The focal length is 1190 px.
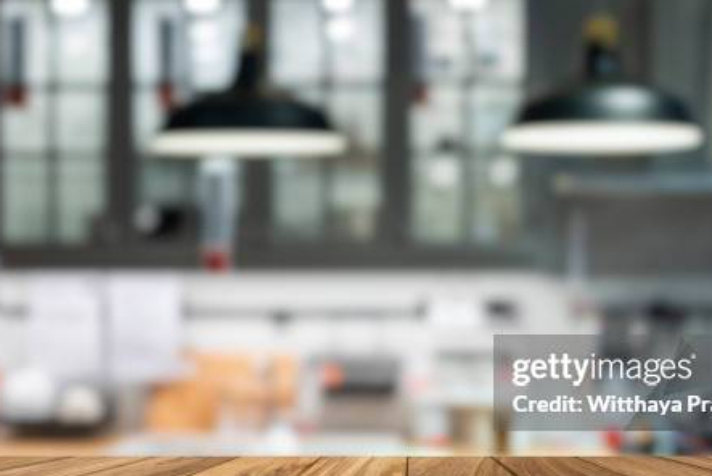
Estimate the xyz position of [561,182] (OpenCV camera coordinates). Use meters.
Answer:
(0.65, -0.18, 3.76)

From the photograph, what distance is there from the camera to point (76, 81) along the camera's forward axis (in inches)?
162

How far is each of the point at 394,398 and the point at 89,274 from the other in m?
1.19

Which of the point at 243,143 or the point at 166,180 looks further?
the point at 166,180

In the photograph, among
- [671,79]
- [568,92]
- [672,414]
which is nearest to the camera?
[672,414]

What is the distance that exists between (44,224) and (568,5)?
1.95 meters

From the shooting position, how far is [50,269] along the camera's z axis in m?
4.20

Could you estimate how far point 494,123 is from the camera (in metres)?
4.06

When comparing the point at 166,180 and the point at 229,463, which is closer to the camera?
the point at 229,463

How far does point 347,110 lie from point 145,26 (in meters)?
0.74

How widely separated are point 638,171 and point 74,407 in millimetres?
2034

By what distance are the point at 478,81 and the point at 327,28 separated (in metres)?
0.54

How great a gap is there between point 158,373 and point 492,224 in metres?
1.28

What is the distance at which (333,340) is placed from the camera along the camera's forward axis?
4.25 metres

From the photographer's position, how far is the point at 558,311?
4.19 metres

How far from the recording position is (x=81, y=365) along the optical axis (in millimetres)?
4204

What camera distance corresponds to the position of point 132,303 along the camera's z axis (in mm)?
4191

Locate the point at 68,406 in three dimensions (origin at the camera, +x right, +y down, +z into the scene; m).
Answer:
(-0.95, 0.55, 3.96)

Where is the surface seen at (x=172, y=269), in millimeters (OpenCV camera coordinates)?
(-617, 106, 4047)

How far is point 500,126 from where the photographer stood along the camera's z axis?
4.05 meters

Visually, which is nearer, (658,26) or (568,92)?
(568,92)

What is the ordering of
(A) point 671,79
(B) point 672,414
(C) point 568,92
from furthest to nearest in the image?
(A) point 671,79
(C) point 568,92
(B) point 672,414

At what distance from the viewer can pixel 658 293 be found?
417 centimetres
